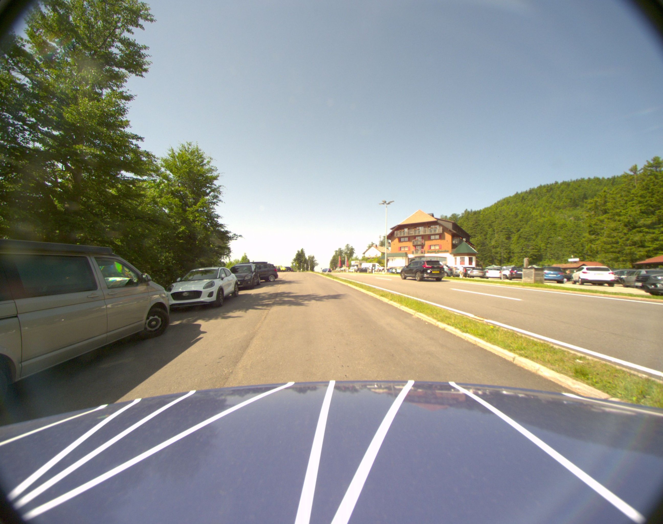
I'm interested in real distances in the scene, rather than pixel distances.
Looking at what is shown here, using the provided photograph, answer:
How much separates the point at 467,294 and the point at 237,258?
56.2 metres

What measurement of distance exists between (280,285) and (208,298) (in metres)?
8.71

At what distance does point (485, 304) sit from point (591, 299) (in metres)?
4.68

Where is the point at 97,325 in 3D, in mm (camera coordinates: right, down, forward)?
(-3866, 992, 3819)

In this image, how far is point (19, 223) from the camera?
212 inches

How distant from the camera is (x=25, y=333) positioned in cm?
288

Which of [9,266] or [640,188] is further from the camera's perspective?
[640,188]

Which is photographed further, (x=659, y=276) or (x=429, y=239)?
(x=429, y=239)

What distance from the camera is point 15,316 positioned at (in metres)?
2.79

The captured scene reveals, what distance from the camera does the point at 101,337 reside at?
12.8 feet

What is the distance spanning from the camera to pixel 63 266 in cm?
355

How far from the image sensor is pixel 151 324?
17.0 feet

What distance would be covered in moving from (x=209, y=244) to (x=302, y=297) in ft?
30.5

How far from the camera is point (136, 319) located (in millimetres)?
4701

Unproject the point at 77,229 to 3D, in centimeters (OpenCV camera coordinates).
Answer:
(-660, -91, 602)

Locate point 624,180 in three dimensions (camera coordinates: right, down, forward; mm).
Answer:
(53472, -15389, 42695)

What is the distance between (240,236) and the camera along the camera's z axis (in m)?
18.1

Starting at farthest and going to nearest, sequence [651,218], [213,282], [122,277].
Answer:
[651,218] → [213,282] → [122,277]

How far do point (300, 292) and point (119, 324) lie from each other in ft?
27.9

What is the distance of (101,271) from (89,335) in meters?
1.34

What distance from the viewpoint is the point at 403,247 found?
74.6m

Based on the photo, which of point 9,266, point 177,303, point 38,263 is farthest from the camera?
point 177,303

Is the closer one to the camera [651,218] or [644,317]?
[644,317]
